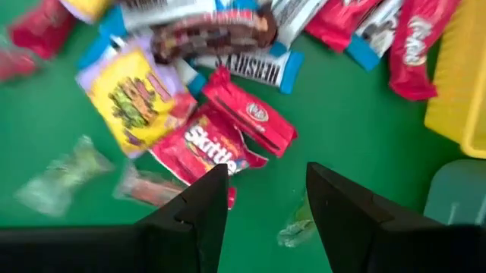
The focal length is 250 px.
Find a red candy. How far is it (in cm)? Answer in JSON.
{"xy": [255, 117], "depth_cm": 19.0}
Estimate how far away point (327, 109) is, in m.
0.207
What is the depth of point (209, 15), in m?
0.174
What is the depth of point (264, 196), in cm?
21.9
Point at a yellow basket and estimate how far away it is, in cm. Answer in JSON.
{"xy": [456, 109], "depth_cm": 15.9}
